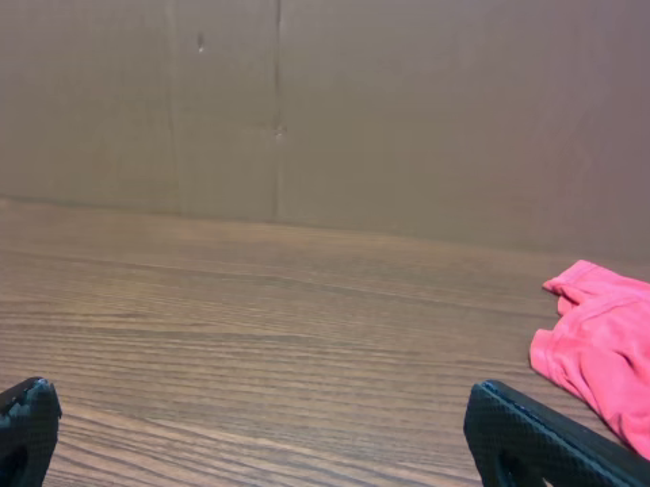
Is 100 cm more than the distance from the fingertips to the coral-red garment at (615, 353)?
yes
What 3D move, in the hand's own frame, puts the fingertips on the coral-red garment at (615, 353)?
right 29.9 cm; down 16.9 cm; forward 22.7 cm
